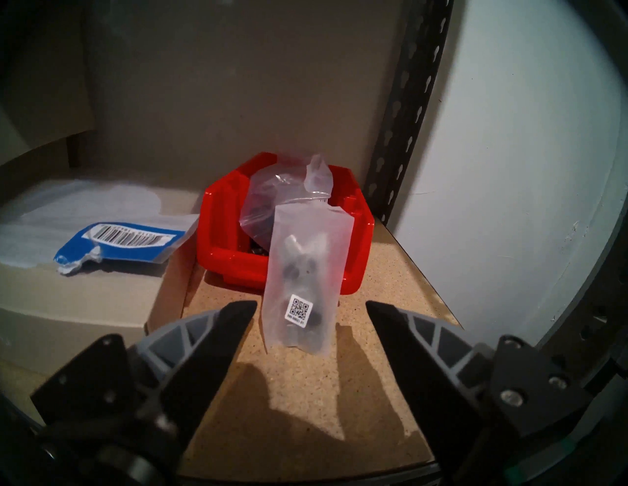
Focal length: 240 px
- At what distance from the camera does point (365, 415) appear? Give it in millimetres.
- ~113mm
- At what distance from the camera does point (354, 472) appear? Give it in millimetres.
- ~88mm
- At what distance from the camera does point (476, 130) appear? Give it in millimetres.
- ~334mm
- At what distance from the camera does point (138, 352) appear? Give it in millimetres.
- ~70mm
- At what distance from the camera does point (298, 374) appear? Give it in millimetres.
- ~127mm
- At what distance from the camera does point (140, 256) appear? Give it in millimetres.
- ~99mm
